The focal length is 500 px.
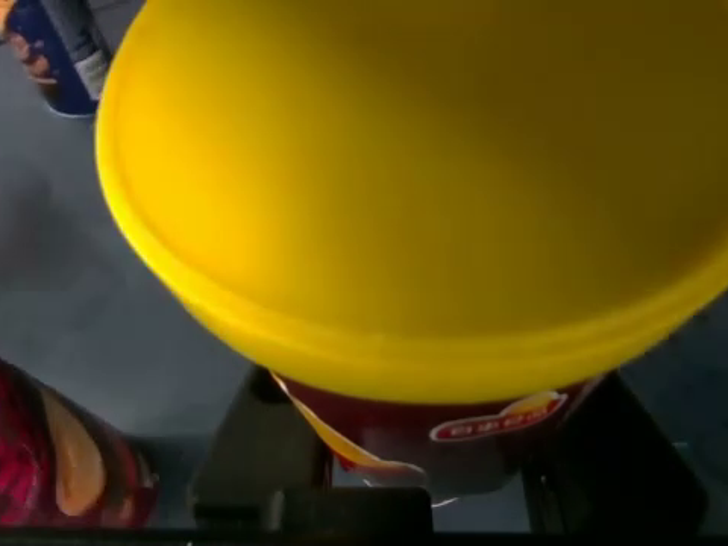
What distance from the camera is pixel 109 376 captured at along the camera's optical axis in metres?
0.29

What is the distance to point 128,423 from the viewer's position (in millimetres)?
273

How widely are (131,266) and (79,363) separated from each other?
7.0 cm

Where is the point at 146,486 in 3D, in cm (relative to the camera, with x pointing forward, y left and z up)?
(24.1, 10.5, -10.3)

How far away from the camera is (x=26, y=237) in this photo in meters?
0.34

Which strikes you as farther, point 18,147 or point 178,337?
point 18,147

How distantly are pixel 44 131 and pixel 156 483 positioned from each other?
0.31 meters

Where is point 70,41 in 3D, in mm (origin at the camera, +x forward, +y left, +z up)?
(355, 209, 165)

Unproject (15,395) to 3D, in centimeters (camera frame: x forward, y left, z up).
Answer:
(16.8, 11.7, -4.1)

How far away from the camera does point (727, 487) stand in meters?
0.26

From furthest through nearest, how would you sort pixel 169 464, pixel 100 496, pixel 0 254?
pixel 0 254
pixel 169 464
pixel 100 496

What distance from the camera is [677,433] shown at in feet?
0.88

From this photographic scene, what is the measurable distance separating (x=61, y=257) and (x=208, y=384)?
0.14 m

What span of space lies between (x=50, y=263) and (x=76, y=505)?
200 millimetres

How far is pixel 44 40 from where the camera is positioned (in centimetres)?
34.9

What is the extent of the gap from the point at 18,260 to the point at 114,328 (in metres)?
0.09

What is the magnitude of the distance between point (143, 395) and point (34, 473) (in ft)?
0.38

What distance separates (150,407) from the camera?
0.912ft

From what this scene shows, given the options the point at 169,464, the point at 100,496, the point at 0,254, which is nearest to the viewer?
the point at 100,496

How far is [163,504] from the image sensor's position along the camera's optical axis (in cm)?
24.9

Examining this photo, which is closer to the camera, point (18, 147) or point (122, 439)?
point (122, 439)

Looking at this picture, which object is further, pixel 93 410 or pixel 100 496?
pixel 93 410

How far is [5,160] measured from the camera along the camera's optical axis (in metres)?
0.38
